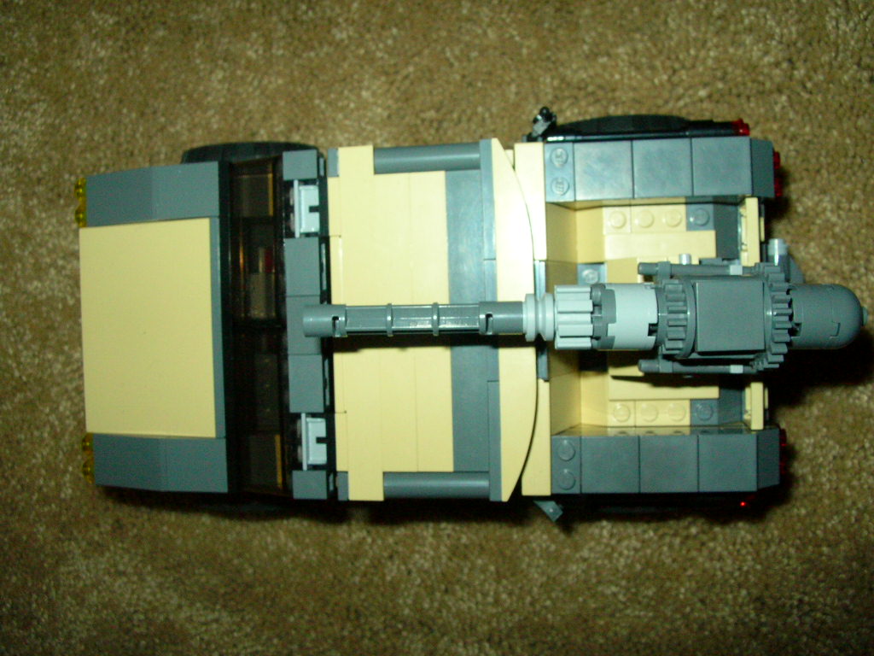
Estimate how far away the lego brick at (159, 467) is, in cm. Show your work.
Edges: (93, 462), (226, 466)
Physical size ≈ 4.0 cm
Size in pixels = sqrt((226 - 93)^2 + (466 - 462)^2) = 133 px
Focal length ≈ 910 px
Depth = focal length * physical size / size in pixels = 910 * 4.0 / 133 = 27.4 cm
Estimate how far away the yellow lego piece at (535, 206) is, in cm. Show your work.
Edges: (529, 142), (535, 260)
Physical size ≈ 3.2 cm
Size in pixels = sqrt((535 - 529)^2 + (260 - 142)^2) = 118 px
Depth = focal length * physical size / size in pixels = 910 * 3.2 / 118 = 24.7 cm
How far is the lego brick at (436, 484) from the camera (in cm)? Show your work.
Edges: (383, 486), (490, 486)
Physical size ≈ 2.9 cm
Size in pixels = 490 - 383 = 107 px
Depth = focal length * physical size / size in pixels = 910 * 2.9 / 107 = 24.7 cm
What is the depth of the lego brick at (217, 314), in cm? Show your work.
Edges: (215, 218), (220, 436)
Physical size ≈ 6.4 cm
Size in pixels = sqrt((220 - 215)^2 + (436 - 218)^2) = 218 px
Depth = focal length * physical size / size in pixels = 910 * 6.4 / 218 = 26.7 cm
